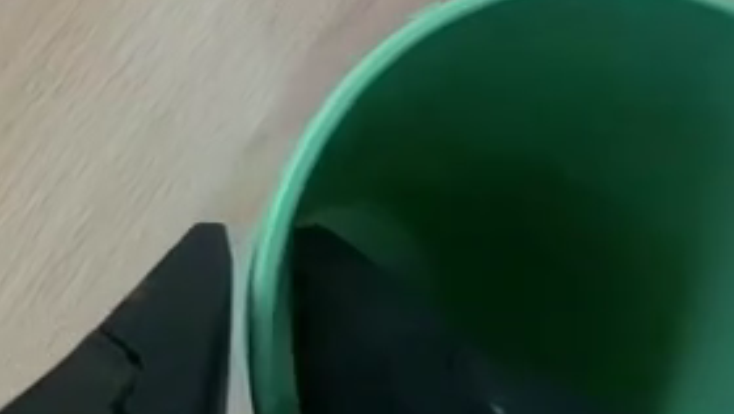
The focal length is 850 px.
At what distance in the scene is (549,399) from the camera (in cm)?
6.9

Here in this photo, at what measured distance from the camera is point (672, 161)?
0.434 feet

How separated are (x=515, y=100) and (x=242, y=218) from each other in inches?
3.84

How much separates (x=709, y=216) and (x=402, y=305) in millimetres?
67

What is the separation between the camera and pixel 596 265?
0.504ft

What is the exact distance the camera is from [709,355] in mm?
139

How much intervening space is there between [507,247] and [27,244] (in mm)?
111

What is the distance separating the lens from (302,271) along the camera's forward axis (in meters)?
0.096

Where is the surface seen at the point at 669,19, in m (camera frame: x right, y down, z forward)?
(0.036, -0.023, 0.110)

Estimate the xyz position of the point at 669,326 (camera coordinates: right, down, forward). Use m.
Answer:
(0.045, 0.018, 0.145)

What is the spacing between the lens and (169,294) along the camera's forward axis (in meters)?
0.081

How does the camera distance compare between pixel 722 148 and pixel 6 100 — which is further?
pixel 6 100

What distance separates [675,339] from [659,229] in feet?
0.056

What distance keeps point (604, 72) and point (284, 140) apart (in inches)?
4.26

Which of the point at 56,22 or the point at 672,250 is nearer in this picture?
the point at 672,250

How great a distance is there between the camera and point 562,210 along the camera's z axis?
15.3 cm

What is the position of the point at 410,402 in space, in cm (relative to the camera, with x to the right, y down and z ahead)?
(0.3, 1.5, 6.9)

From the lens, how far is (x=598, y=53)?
0.389ft

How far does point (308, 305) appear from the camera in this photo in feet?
0.308

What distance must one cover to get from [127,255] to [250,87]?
0.053 m

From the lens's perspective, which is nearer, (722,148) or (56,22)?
(722,148)
